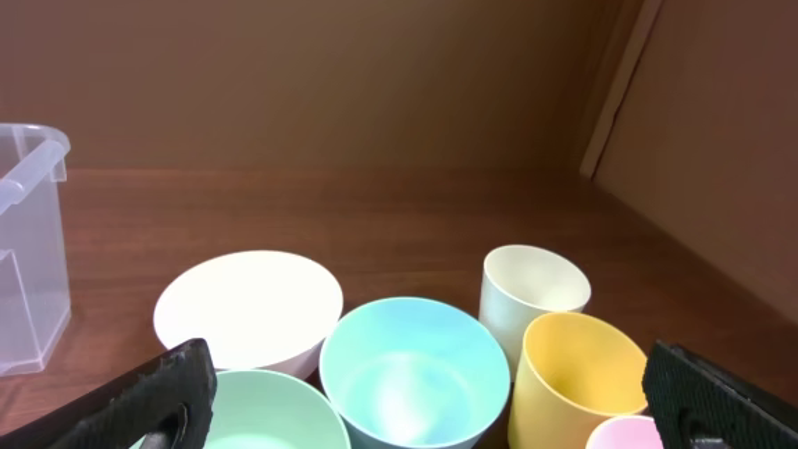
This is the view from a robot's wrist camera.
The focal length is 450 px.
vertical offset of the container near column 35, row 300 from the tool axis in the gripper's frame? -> 10.1 cm down
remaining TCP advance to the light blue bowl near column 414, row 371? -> around 17.7 cm
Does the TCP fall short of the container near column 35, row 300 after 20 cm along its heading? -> nope
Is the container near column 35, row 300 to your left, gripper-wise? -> yep
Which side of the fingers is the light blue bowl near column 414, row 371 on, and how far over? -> 2.0 cm left
